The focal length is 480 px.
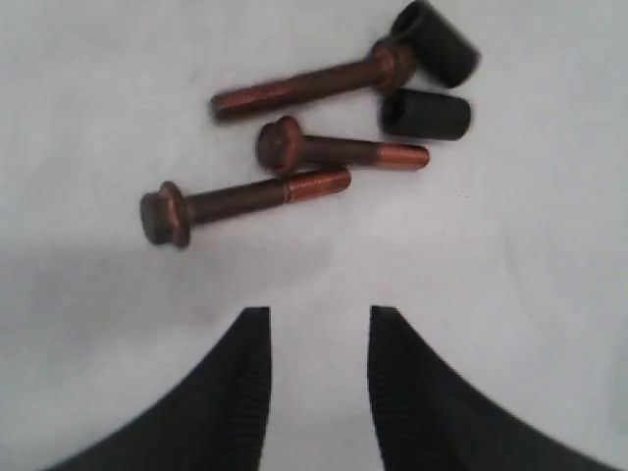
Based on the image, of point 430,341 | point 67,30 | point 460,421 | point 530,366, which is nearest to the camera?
point 460,421

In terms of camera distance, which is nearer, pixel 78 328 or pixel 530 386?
pixel 78 328

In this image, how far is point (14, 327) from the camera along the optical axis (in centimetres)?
13.8

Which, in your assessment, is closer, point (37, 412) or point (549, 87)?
point (37, 412)

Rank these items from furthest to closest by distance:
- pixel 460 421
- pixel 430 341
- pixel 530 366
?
pixel 530 366 > pixel 430 341 > pixel 460 421

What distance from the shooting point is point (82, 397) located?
0.481 feet

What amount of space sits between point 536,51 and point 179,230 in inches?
7.16

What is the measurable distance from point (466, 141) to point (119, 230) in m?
0.143

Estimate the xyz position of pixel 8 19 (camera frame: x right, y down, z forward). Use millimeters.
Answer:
(-82, -53, 131)

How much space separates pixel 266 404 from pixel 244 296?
6.3 centimetres

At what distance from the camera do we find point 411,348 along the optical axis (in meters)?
0.094

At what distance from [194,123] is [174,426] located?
10.7 centimetres

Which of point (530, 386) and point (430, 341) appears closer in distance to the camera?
point (430, 341)

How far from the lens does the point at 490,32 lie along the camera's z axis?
8.31 inches

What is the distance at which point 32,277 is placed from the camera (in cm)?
13.9

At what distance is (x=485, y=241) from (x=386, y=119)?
0.077m

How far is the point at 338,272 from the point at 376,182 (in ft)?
0.126

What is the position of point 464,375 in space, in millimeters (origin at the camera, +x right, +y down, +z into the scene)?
(66, 71, 216)

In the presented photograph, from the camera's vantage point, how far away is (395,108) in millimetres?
182

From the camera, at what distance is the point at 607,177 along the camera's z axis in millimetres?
255

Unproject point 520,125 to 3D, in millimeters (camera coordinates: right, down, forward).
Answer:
(94, -41, 223)

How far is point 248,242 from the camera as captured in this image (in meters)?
0.168

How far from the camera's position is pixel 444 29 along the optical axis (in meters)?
0.179
